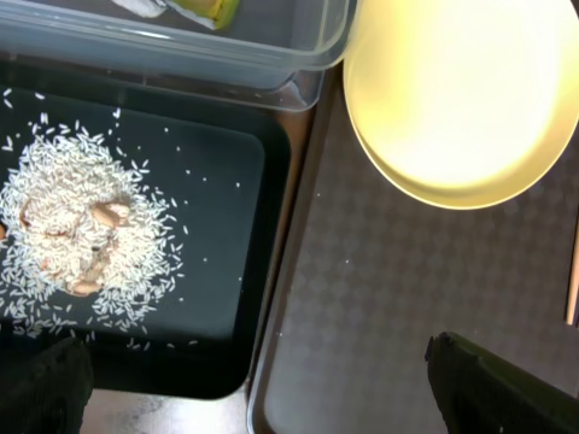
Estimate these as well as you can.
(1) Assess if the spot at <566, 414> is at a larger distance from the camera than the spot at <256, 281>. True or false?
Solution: false
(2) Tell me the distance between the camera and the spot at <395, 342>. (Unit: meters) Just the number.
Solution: 0.316
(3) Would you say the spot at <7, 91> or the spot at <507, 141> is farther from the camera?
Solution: spot at <507, 141>
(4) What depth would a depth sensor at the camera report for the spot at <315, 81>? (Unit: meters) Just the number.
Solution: 0.273
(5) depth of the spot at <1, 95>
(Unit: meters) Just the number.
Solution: 0.237
